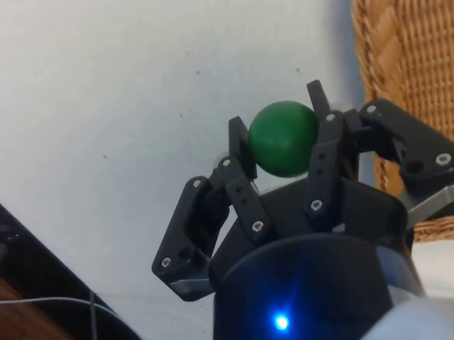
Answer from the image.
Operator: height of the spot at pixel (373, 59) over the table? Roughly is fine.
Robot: About 6 cm.
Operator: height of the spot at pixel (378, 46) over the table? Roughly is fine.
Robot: About 5 cm.
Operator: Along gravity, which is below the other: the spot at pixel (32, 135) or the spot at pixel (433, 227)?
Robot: The spot at pixel (32, 135).
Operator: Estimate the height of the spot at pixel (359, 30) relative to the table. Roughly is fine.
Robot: About 6 cm.
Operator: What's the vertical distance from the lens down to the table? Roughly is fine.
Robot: About 37 cm.
